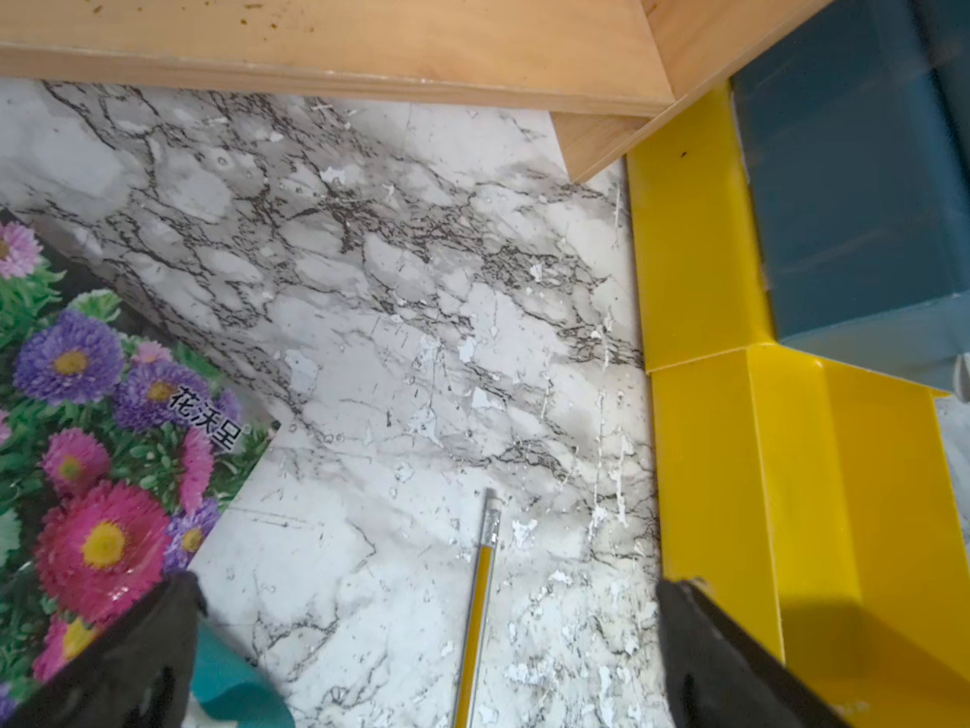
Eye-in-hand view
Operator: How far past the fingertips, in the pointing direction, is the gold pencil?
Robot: 112 mm
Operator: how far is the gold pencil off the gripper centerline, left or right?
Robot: Right: 31 mm
